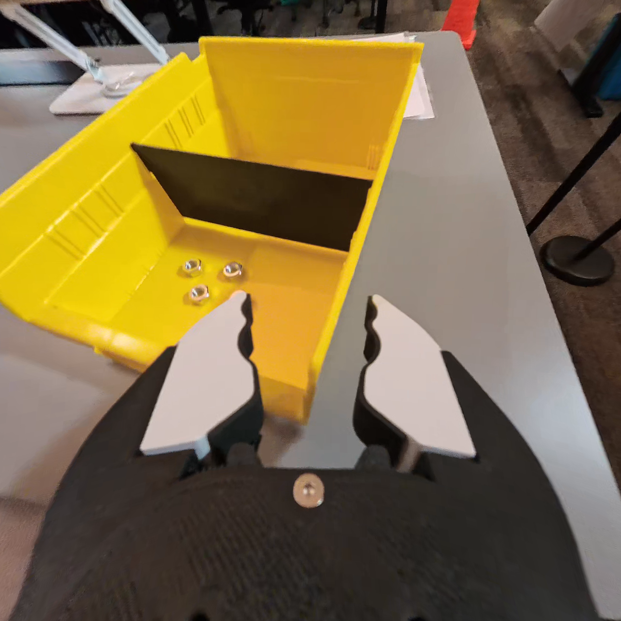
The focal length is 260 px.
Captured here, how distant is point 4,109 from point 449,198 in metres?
0.735

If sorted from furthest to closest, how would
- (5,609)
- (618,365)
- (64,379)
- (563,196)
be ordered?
(618,365)
(563,196)
(64,379)
(5,609)

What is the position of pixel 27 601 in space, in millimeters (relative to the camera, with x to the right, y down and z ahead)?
(-44, 45, 40)

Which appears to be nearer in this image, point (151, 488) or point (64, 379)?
point (151, 488)

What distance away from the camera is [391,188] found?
28.6cm

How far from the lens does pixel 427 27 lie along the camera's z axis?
2332 millimetres

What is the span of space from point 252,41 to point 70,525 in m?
0.342

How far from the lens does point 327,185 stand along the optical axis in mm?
180

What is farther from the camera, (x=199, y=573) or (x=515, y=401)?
(x=515, y=401)

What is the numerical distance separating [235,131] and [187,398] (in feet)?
1.086

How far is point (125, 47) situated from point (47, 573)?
863mm

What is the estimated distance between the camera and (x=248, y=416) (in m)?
0.071

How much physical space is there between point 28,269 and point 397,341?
0.218 m

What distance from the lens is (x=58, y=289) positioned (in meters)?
0.177

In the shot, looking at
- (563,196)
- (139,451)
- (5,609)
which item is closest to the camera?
(139,451)

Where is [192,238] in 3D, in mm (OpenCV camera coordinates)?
(-120, -73, 265)

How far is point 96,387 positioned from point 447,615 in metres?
0.248

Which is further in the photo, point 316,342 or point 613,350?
point 613,350

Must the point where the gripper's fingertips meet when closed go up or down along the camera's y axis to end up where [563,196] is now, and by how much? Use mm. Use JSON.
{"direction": "up", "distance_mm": 327}

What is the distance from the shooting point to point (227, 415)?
6.8 cm

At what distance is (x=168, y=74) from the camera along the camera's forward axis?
9.01 inches

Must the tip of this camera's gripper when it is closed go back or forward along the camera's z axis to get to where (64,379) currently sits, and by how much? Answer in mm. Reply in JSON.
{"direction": "forward", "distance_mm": 61}

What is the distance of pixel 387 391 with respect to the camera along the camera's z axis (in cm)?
7.6

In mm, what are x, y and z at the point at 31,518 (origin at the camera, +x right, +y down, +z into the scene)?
(-174, 130, 163)

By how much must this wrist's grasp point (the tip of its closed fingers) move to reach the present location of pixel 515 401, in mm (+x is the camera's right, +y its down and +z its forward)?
(138, 69, 30)

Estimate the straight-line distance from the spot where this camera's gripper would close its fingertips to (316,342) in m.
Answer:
0.066

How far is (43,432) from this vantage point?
18.8 cm
